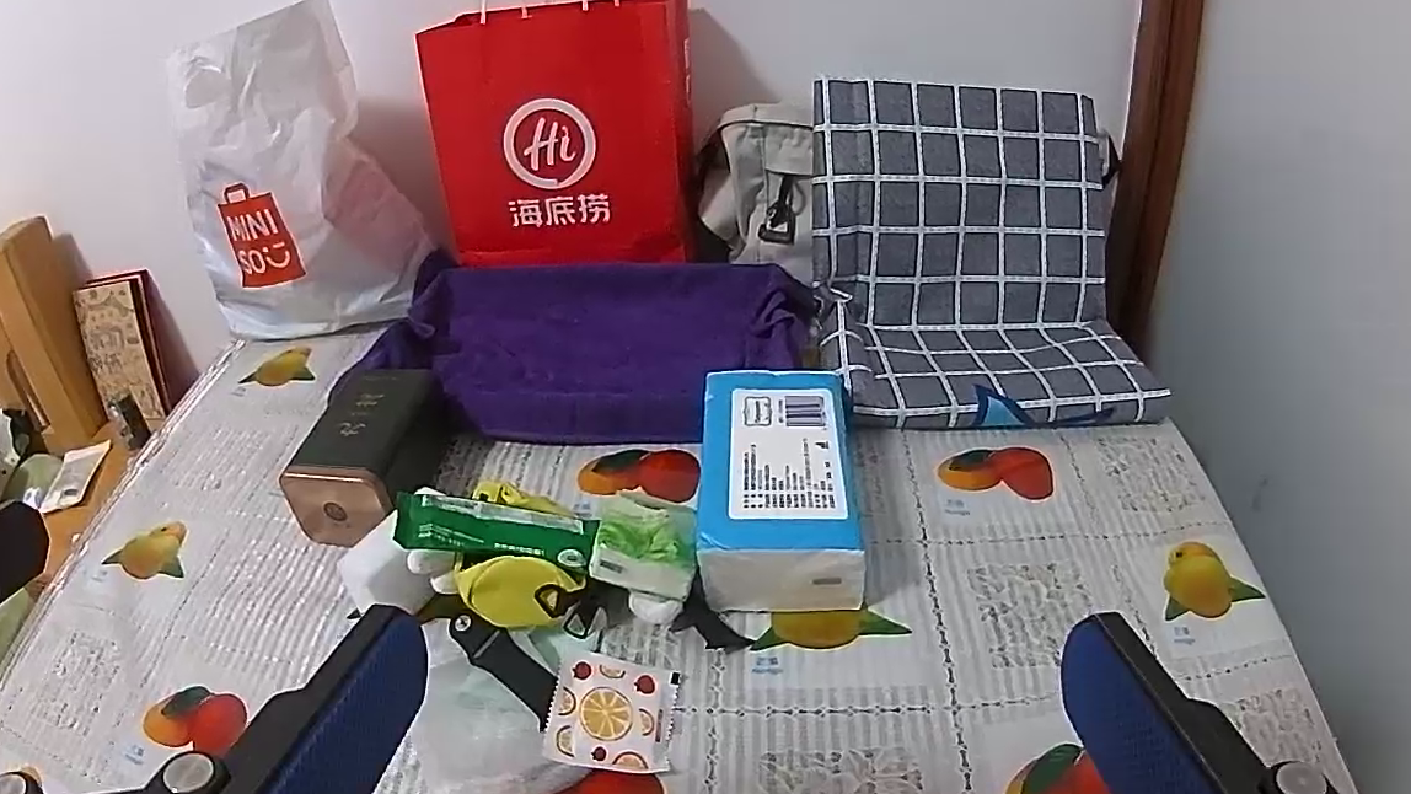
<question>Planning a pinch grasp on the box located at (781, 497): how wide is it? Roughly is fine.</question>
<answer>About 9 cm.</answer>
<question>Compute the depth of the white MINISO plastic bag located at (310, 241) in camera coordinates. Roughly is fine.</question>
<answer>About 59 cm.</answer>
